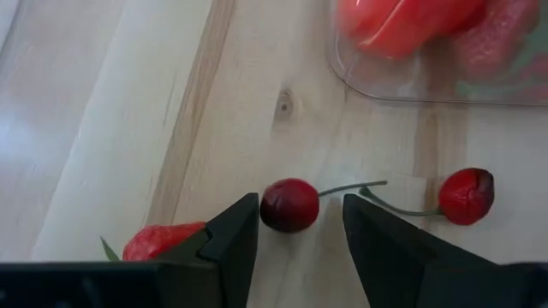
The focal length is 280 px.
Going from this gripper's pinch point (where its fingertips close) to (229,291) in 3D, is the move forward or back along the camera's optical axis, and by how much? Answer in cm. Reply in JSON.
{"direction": "back", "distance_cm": 4.5}

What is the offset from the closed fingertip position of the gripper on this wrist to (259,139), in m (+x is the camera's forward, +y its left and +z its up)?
(0.016, 0.018, 0.027)

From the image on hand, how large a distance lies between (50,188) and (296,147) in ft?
0.366

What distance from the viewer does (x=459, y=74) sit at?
0.404 ft

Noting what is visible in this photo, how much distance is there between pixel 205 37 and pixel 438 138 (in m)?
0.121

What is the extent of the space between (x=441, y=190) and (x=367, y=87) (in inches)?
2.16

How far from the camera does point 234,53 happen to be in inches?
5.32

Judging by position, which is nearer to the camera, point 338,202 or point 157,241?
point 157,241

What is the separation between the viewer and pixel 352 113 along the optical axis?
12.7 centimetres

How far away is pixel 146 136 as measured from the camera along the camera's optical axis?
12.7cm

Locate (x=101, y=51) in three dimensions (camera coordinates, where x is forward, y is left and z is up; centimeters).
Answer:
(13.7, 8.7, 5.2)

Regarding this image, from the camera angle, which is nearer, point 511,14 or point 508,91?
point 511,14

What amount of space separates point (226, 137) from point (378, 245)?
79 mm

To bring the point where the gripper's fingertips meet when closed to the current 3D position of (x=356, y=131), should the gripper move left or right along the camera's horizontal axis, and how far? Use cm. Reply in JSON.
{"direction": "right", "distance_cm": 2.6}

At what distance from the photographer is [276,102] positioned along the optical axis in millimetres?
129

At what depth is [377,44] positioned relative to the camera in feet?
0.346

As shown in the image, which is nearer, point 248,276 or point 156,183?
point 248,276

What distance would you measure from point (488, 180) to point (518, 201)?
2.8cm

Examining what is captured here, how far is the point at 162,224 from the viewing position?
0.119 metres

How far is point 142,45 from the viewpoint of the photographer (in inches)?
5.40

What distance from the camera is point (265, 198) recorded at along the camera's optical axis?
4.32 inches

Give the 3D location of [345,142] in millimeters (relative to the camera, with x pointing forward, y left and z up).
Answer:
(125, -31, 6)

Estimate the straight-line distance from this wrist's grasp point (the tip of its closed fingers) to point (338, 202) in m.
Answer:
0.019

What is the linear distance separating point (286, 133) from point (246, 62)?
41 mm

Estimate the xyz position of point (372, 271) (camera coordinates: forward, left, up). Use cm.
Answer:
(8.1, -2.8, -3.4)
